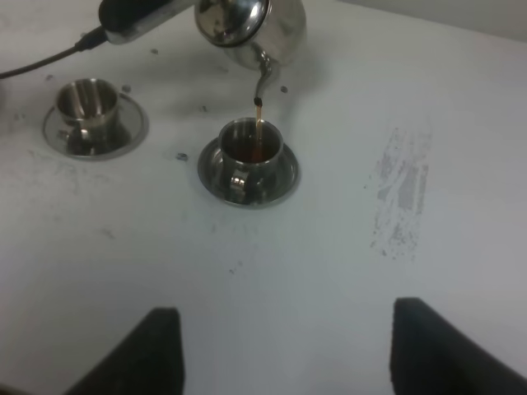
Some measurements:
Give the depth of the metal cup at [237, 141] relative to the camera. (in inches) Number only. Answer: 18.0
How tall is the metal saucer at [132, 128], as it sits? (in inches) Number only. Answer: 0.7
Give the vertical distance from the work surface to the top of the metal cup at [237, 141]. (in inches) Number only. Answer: 1.9
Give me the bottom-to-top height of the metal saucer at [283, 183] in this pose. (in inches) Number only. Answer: 0.8
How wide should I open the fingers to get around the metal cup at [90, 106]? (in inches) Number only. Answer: 2.1
